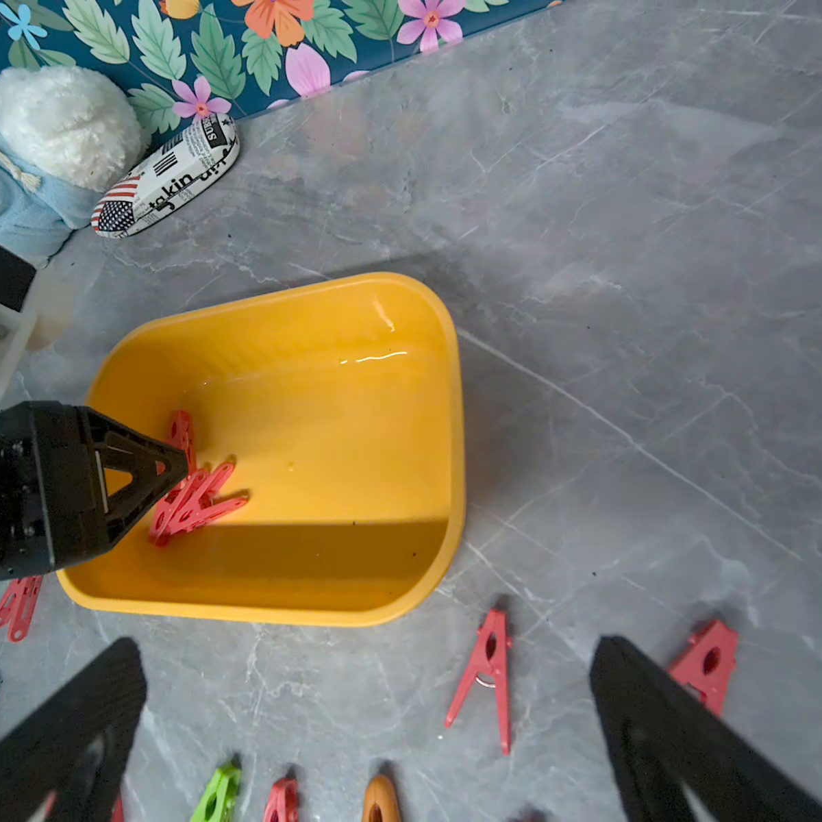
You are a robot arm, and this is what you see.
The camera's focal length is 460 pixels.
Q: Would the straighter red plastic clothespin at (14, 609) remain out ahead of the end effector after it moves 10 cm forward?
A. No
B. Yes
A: B. Yes
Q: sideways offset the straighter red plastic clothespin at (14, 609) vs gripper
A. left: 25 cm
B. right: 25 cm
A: A. left: 25 cm
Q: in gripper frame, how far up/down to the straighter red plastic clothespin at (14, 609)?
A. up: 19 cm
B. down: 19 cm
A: B. down: 19 cm
